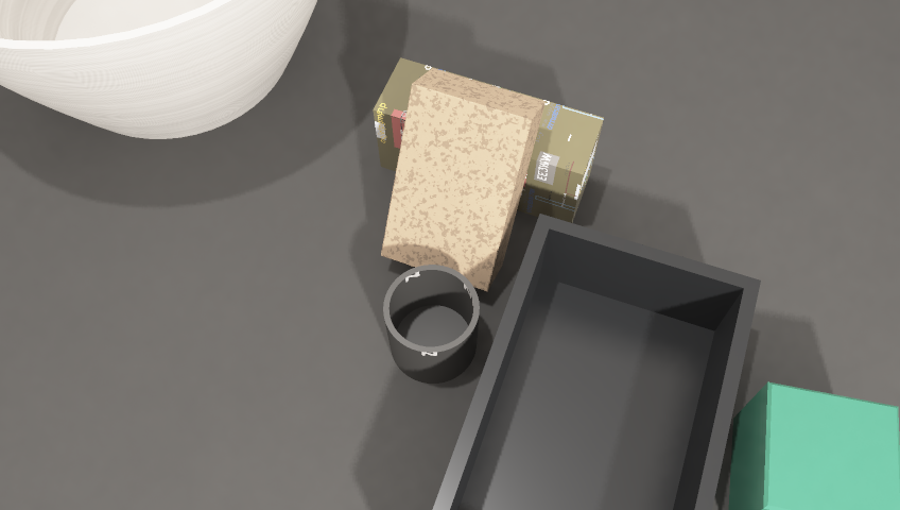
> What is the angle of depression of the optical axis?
Approximately 62°
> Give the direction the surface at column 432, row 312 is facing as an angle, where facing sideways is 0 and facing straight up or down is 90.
Approximately 90°
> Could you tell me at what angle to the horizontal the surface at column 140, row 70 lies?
Approximately 74°
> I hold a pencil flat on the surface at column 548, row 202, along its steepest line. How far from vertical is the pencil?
Approximately 0°
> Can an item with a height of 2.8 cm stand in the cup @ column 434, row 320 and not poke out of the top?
Yes
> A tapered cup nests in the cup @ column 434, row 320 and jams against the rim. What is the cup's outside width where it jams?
Approximately 4.1 cm
